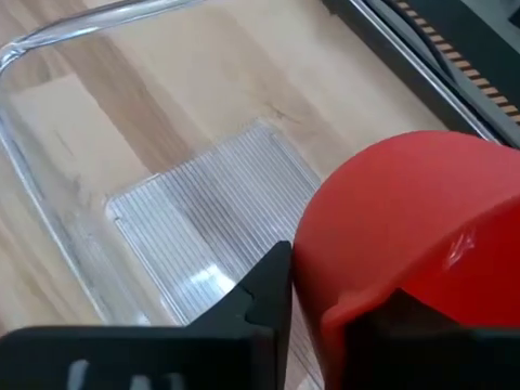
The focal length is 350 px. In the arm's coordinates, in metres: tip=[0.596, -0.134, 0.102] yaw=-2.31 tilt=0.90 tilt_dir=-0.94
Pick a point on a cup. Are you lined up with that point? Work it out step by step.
Cup: at (431, 226)
Where the gripper would land if it went straight down: (307, 256)
Offset right in the picture ≈ 0.013 m
Offset up in the picture ≈ -0.007 m (as if seen from straight overhead; perspective puts the point's pixel above the landing spot)
Picture right, in the arm's axes = (cos(yaw), sin(yaw)) = (cos(-2.31), sin(-2.31)) = (-0.674, -0.739)
Picture up, in the arm's axes = (-sin(yaw), cos(yaw)) = (0.739, -0.674)
Move = offset right × picture right + offset up × picture up = 0.013 × (-0.674, -0.739) + (-0.007) × (0.739, -0.674) = (-0.014, -0.005) m
New position = tip + move = (0.596, -0.134) + (-0.014, -0.005) = (0.582, -0.139) m
Length of the move = √((-0.014)² + (-0.005)²) = 0.015 m
Lined up (within 0.02 m)? 0.015 < 0.02, so yes
